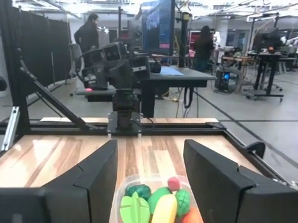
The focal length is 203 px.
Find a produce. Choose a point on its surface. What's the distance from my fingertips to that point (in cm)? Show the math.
Where the fingertips would meet: pixel (152, 147), depth ≈ 10.9 cm
Produce: pixel (157, 204), depth ≈ 33.0 cm
Forward = object depth − fingertip depth = 33.0 − 10.9 = 22.1 cm
Right of the fingertips ≈ 3.1 cm
Down from the fingertips ≈ 13.2 cm
Total distance = √(forward² + right² + down²) = √(22.1² + 3.1² + 13.2²) = 25.9 cm
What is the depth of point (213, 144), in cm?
67.4
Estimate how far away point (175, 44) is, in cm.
153.5
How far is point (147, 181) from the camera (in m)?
0.43
